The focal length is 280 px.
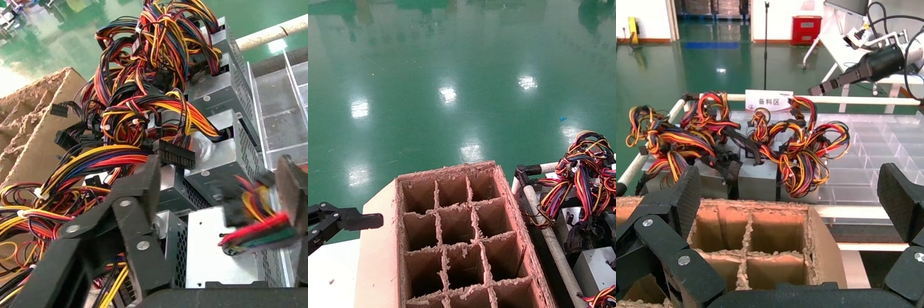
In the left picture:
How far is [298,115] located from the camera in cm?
47.5

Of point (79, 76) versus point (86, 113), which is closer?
point (86, 113)

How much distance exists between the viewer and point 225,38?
460 mm

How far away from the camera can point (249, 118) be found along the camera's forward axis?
1.387 ft

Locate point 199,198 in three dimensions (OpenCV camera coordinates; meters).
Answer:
(0.056, 0.054, 0.335)

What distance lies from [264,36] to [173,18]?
321 millimetres

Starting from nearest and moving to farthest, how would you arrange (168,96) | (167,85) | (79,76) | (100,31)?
(168,96), (167,85), (100,31), (79,76)

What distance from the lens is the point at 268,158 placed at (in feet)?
1.45

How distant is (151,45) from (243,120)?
0.569 feet

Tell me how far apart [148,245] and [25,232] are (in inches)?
12.00

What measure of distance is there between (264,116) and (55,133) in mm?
387

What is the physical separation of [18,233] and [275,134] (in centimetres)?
40.7

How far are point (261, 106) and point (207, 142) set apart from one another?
275 mm

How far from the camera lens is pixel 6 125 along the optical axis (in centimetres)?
65.4

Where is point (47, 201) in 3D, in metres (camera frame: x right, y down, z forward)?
(-0.095, 0.044, 0.272)

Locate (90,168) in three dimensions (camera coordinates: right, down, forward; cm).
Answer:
(-5.6, 1.3, 26.6)

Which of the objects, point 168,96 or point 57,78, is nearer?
point 168,96

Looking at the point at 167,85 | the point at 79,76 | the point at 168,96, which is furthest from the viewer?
the point at 79,76

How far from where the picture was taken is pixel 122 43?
46.8cm

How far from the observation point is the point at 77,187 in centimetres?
28.5

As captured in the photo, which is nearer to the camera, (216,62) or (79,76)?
(216,62)

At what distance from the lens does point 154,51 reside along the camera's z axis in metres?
0.35

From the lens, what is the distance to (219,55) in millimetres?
411
